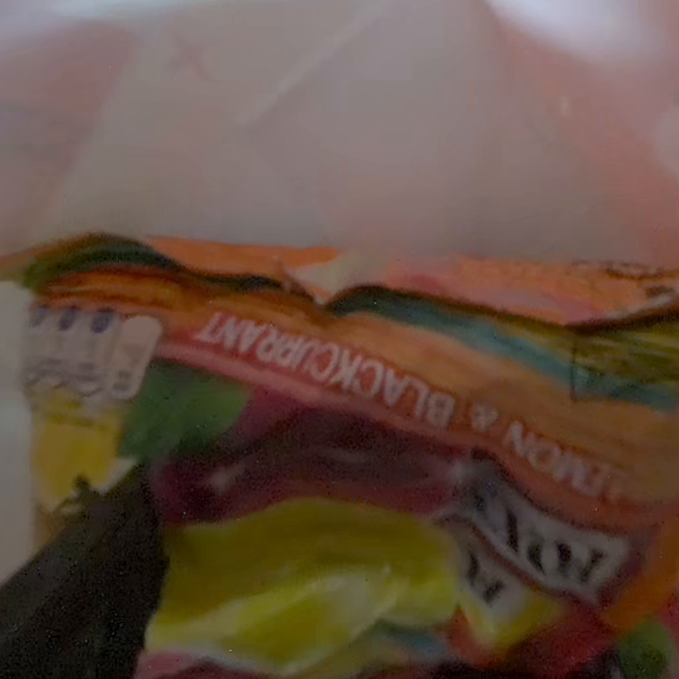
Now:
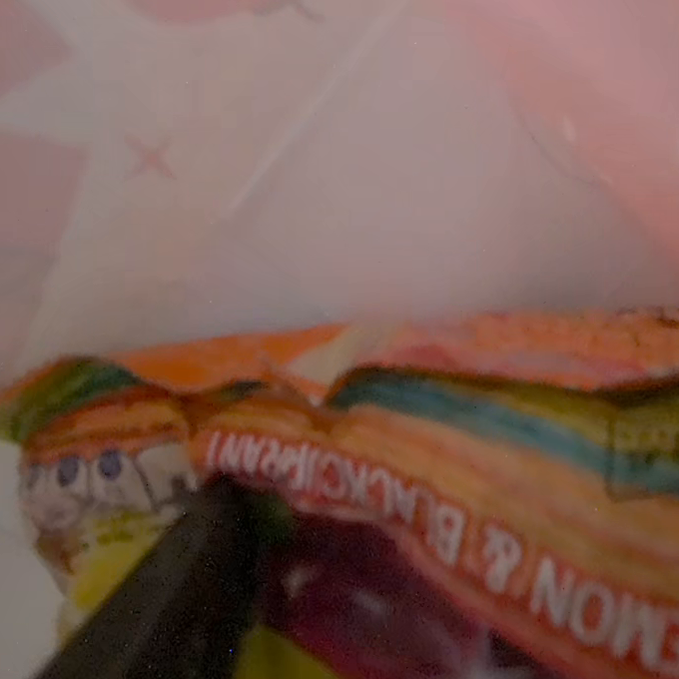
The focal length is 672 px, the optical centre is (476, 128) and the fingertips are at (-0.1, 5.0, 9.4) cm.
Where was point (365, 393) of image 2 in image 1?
[367, 305]
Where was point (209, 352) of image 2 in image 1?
[226, 248]
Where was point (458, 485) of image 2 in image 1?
[448, 379]
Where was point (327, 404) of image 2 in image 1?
[329, 307]
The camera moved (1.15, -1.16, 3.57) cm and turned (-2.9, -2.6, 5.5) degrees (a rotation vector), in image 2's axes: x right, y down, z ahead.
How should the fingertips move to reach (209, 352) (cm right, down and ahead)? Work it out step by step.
Same point in image 1: (226, 248)
Lens distortion: small
With the camera's turn undone = (226, 248) rotated by (2.9, 2.6, -5.5) degrees = (273, 233)
Shift in y = 233 - 352 = -119 px
Pixels from centre = 233 - 128 = 105 px
Depth = (focal length * move down - pixels from centre * move ahead) / shift = (672 * (-1.16) - 105 * 3.57) / (-119) = (-779.52 - 374.85) / (-119) = -1154.37 / (-119) = 9.7 cm
Right of the camera ≈ -3.9 cm
Down from the camera ≈ 3.1 cm
From the fingertips = (right, down, depth) - fingertips = (-3.9, 3.1, 9.7) - (-0.1, 5.0, 9.4) = (-3.8, -1.9, 0.3) cm
Between the fingers? maybe
